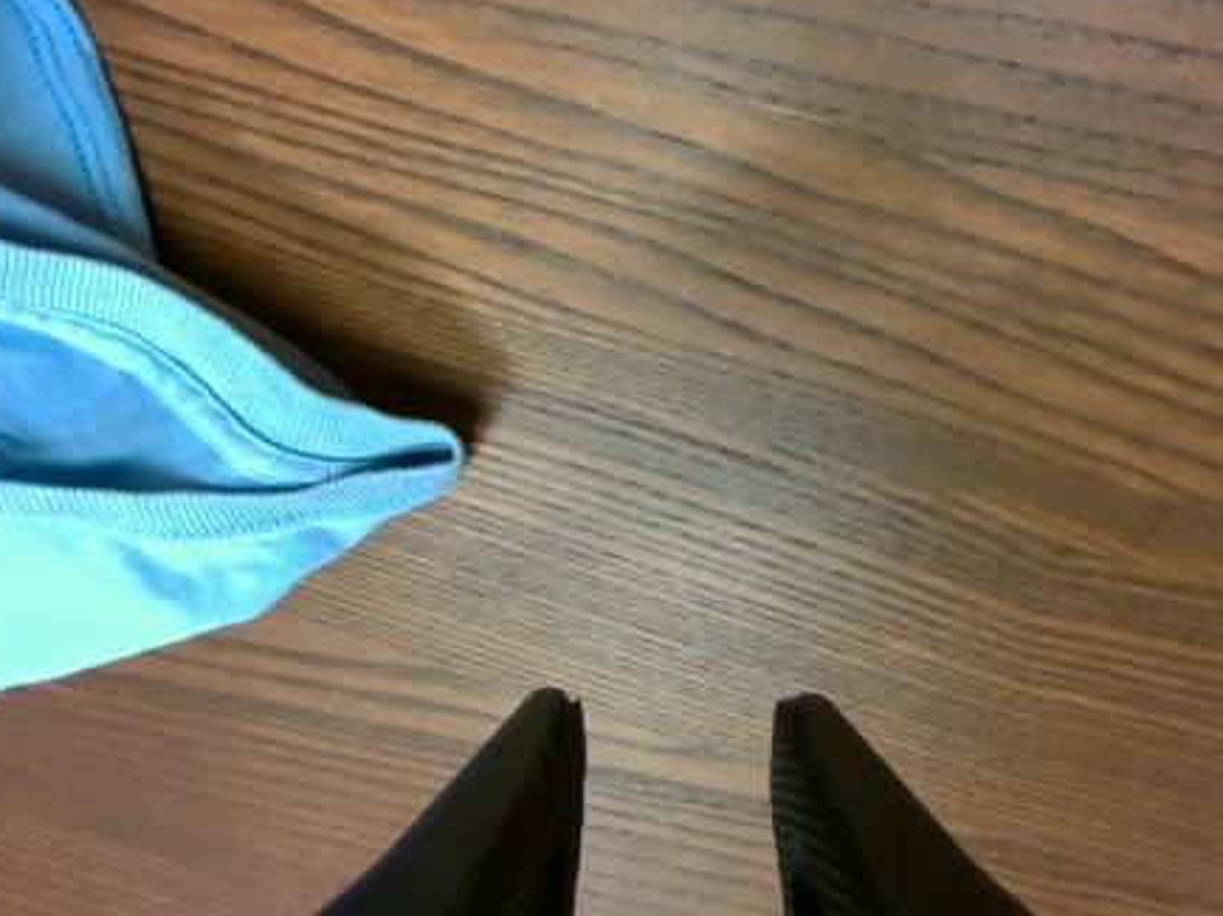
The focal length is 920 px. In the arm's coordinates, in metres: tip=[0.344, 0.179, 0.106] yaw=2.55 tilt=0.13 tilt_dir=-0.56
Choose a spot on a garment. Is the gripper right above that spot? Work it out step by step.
Garment: pixel (83, 466)
Where the gripper would land: (746, 349)
Error right in the picture ≈ -0.143 m
Error up in the picture ≈ -0.025 m
Picture right, in the arm's axes = (cos(yaw), sin(yaw)) = (cos(2.55), sin(2.55)) = (-0.830, 0.558)
Picture up, in the arm's axes = (-sin(yaw), cos(yaw)) = (-0.558, -0.830)
Move = error right × picture right + error up × picture up = -0.143 × (-0.830, 0.558) + (-0.025) × (-0.558, -0.830) = (0.133, -0.059) m
Goal = tip + move = (0.344, 0.179) + (0.133, -0.059) = (0.477, 0.120) m
Length of the move = √(0.133² + (-0.059)²) = 0.145 m
Lined up (within 0.02 m)? 0.145 ≥ 0.02, so no
